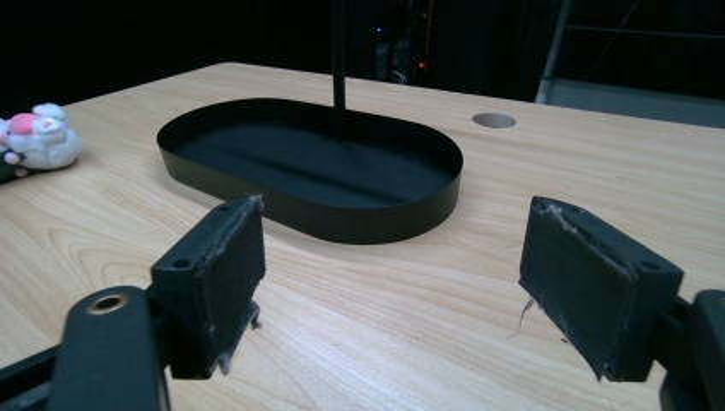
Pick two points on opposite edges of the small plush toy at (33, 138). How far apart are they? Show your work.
Actual size ~ 5.1 cm
Edge pixels: (27, 113), (41, 169)
Size in the image = sqrt((41 - 27)**2 + (169 - 113)**2) = 58 px
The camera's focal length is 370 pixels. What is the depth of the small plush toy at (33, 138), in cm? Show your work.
Distance from the camera = focal length * actual size / size in the image = 370 * 5.1 / 58 = 32.5 cm
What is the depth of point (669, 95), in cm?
139.1
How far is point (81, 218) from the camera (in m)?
0.286
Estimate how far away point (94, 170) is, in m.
0.354
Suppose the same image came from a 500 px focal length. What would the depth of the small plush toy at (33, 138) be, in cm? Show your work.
Distance from the camera = focal length * actual size / size in the image = 500 * 5.1 / 58 = 44.0 cm
